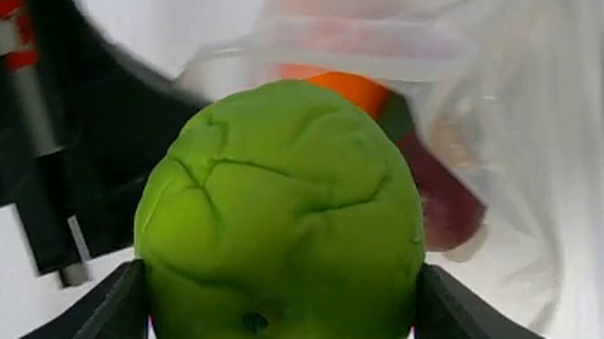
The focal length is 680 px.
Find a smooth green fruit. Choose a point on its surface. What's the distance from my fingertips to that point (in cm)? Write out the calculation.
Where the fingertips would meet: pixel (282, 279), depth ≈ 14.9 cm
Smooth green fruit: pixel (277, 226), depth ≈ 12.7 cm
Forward = object depth − fingertip depth = 12.7 − 14.9 = -2.2 cm
Right of the fingertips ≈ -0.1 cm
Down from the fingertips ≈ -1.3 cm
Total distance = √(forward² + right² + down²) = √((-2.2)² + (-0.1)² + (-1.3)²) = 2.6 cm
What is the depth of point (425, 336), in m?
0.128
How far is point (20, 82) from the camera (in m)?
0.191
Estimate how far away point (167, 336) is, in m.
0.136
